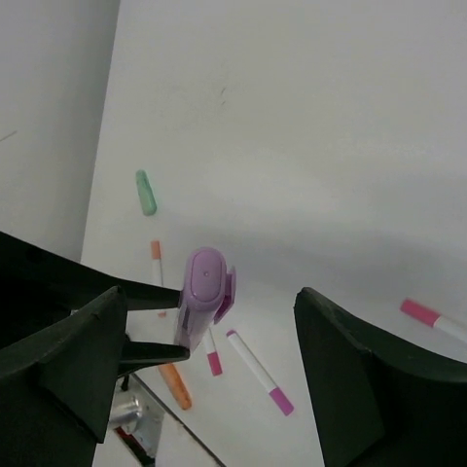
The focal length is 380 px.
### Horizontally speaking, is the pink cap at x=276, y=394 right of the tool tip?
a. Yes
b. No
a

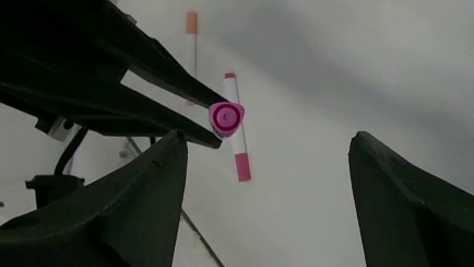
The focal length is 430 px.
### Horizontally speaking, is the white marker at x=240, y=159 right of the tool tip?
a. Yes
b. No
b

